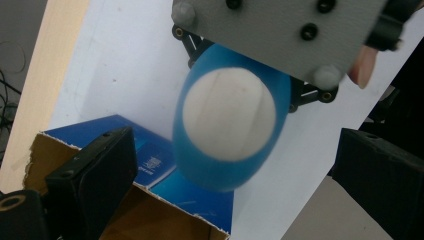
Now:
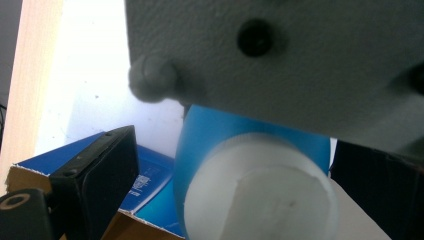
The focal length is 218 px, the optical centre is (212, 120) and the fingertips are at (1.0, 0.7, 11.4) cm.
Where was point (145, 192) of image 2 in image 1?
[157, 172]
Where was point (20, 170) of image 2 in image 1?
[45, 138]
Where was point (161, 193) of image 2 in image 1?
[172, 175]
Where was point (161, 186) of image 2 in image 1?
[171, 169]
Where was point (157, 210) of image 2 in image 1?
[169, 189]
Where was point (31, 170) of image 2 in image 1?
[56, 139]
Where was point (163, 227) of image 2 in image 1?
[175, 204]
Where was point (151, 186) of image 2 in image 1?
[163, 168]
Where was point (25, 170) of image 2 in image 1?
[50, 138]
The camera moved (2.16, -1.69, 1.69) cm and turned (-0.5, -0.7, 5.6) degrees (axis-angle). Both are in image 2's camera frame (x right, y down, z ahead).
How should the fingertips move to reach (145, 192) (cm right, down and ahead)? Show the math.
Same point in image 1: (157, 172)
Lens distortion: small
Without the rotation = (157, 172) rotated by (0.5, 0.7, -5.6) degrees = (165, 175)
Shift in x = 165 − 145 = 20 px
Pixels from centre = 165 − 212 = -47 px
Depth = (focal length × move right − pixels from centre × move ahead) ÷ shift = (218 × 2.16 − (-47) × 1.69) ÷ 20 = (470.88 − (-79.43)) ÷ 20 = 550.31 ÷ 20 = 27.5 cm
Right of the camera = (x − centre x) × depth ÷ focal length = (145 − 212) × 27.5 ÷ 218 = -8.5 cm
Down from the camera = (y − centre y) × depth ÷ focal length = (192 − 120) × 27.5 ÷ 218 = 9.1 cm
From the fingertips = (right, down, depth) − fingertips = (-8.5, 9.1, 27.5) − (1.0, 0.7, 11.4) = (-9.5, 8.4, 16.1) cm
Would closing now pinch that exact spot? no
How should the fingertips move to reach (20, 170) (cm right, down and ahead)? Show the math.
Same point in image 1: (45, 138)
Lens distortion: small
Without the rotation = (45, 138) rotated by (0.5, 0.7, -5.6) degrees = (52, 152)
Shift in x = 52 − 20 = 32 px
Pixels from centre = 52 − 212 = -160 px
Depth = (focal length × move right − pixels from centre × move ahead) ÷ shift = (218 × 2.16 − (-160) × 1.69) ÷ 32 = (470.88 − (-270.4)) ÷ 32 = 741.28 ÷ 32 = 23.2 cm
Right of the camera ≈ -20.7 cm
Down from the camera ≈ 5.4 cm
From the fingertips = (right, down, depth) − fingertips = (-20.7, 5.4, 23.2) − (1.0, 0.7, 11.4) = (-21.7, 4.7, 11.8) cm
Would closing now pinch that exact spot? no
